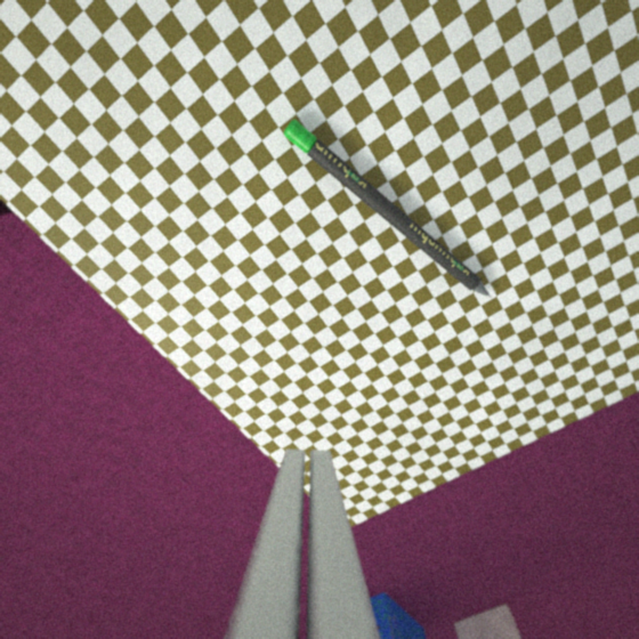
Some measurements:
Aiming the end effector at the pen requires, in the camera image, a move up.
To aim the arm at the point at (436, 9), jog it 2.2 in right and 5.2 in up.
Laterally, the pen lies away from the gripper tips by 1.4 in right.
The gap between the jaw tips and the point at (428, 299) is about 5.6 in.
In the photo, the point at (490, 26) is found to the right of the gripper.
